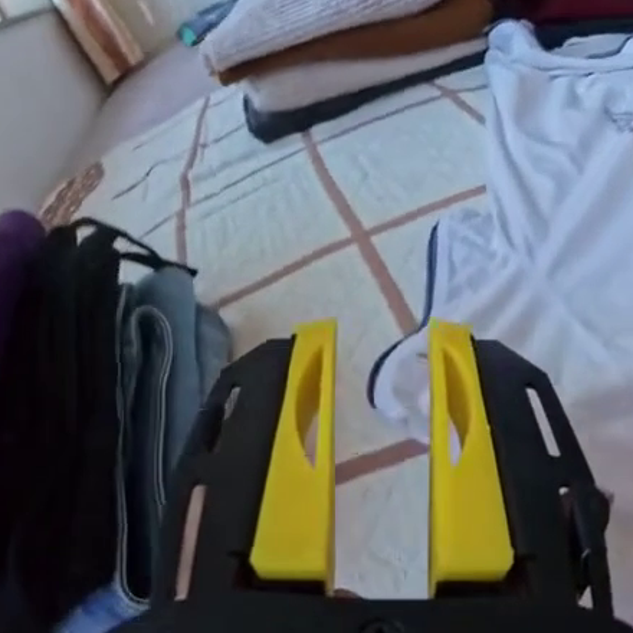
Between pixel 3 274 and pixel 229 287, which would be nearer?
pixel 3 274

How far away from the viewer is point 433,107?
0.46 meters

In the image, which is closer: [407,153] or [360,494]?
[360,494]

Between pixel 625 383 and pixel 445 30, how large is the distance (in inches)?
19.51

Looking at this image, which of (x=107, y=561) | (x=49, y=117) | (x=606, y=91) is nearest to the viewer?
(x=107, y=561)

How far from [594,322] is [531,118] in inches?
10.99

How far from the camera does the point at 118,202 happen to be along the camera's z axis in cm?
68.3

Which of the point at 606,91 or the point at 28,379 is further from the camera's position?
the point at 606,91

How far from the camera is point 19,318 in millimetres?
202

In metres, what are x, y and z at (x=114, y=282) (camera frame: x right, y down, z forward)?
(-0.151, -0.026, 0.284)

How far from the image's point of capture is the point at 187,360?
272mm

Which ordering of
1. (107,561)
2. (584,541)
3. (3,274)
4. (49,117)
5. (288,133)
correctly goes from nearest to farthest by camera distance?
(584,541), (107,561), (3,274), (288,133), (49,117)

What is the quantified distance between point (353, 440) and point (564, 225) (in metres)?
0.23

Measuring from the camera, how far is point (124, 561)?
0.16 meters

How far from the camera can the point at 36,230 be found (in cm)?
26.1

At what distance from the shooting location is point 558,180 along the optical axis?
31.1cm

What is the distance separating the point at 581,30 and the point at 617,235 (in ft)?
1.54

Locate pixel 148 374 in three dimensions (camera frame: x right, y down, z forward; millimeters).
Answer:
(-110, 37, 252)

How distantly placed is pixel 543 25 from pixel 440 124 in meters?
0.30

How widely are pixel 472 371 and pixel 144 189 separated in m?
0.70

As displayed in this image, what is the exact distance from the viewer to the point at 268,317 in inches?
14.13

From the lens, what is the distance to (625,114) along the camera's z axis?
0.33m

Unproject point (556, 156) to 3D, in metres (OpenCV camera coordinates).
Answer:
(0.226, -0.158, 0.329)
